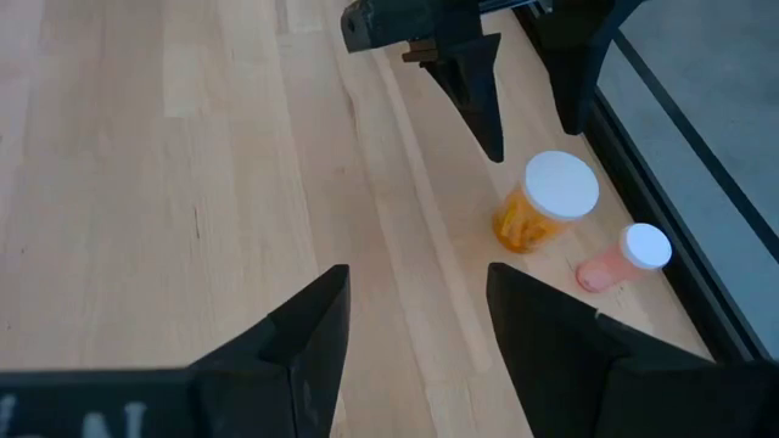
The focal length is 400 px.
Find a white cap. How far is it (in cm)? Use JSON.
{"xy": [561, 181], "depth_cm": 23.0}
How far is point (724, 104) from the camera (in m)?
1.585
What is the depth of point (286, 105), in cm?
32.1
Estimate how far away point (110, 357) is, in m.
0.226
